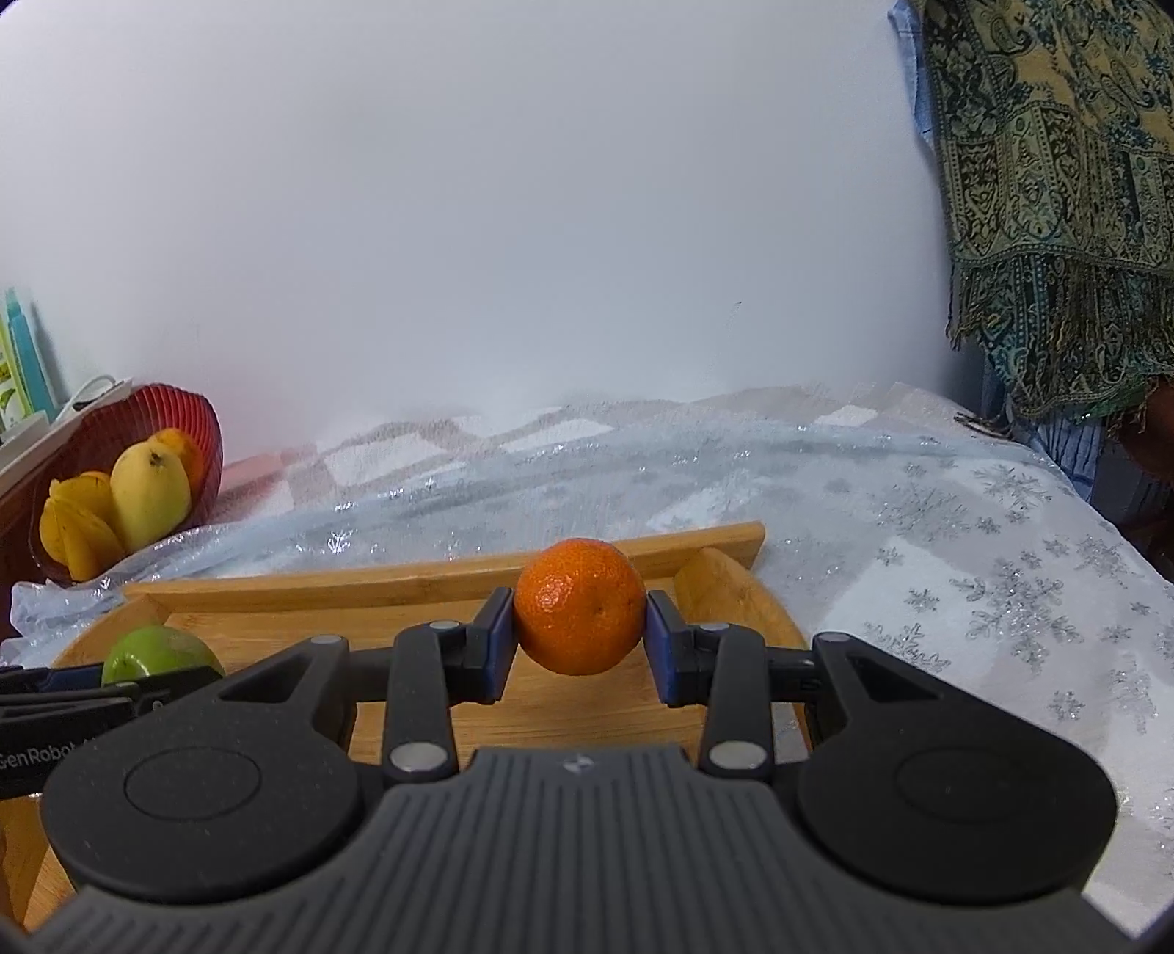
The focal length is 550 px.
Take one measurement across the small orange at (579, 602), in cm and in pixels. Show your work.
Actual size ≈ 3.5 cm
Edge pixels: (579, 539), (579, 674)
Apparent size = 674 - 539 = 135 px
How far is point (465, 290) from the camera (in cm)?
48.4
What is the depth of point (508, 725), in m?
0.18
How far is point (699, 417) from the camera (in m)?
0.41
